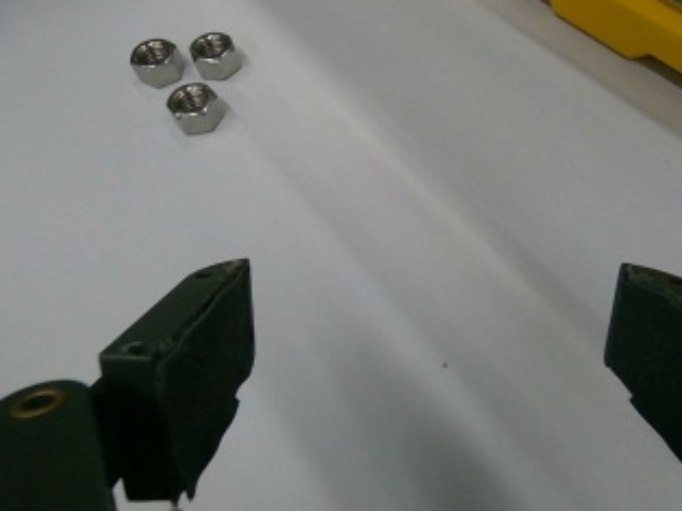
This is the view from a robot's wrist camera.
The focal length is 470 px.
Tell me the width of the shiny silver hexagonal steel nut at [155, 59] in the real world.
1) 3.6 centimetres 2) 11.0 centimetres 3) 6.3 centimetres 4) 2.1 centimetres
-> 4) 2.1 centimetres
